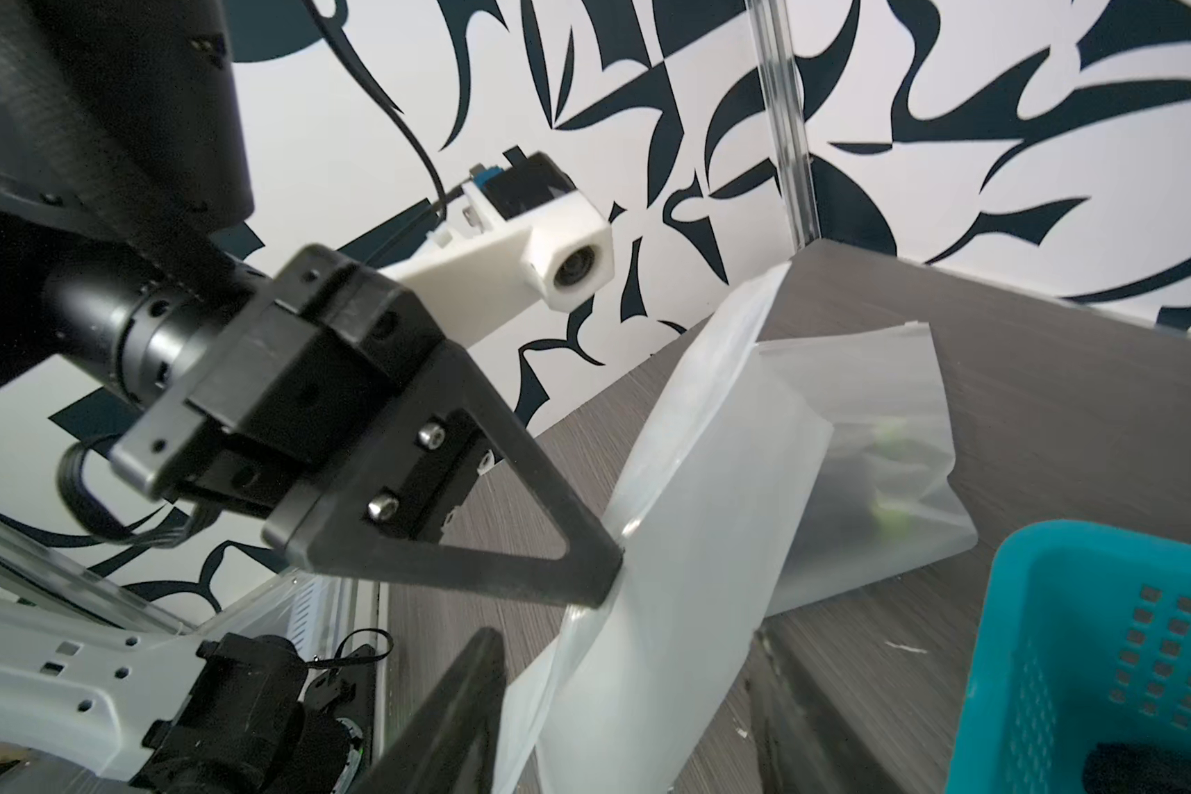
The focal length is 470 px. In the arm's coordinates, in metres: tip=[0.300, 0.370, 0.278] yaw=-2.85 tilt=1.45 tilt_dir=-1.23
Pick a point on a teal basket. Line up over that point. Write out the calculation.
Teal basket: at (1149, 609)
Spot straight below the gripper: below the picture
Gap right in the picture ≈ 0.170 m
Gap up in the picture ≈ 0.066 m
Picture right, in the arm's axes = (cos(yaw), sin(yaw)) = (cos(-2.85), sin(-2.85)) = (-0.958, -0.287)
Picture up, in the arm's axes = (-sin(yaw), cos(yaw)) = (0.287, -0.958)
Move = gap right × picture right + gap up × picture up = 0.170 × (-0.958, -0.287) + 0.066 × (0.287, -0.958) = (-0.144, -0.112) m
New position = tip + move = (0.300, 0.370) + (-0.144, -0.112) = (0.156, 0.258) m
Distance to move = √((-0.144)² + (-0.112)²) = 0.182 m
Lined up before the move (within 0.02 m)? 0.182 ≥ 0.02, so no
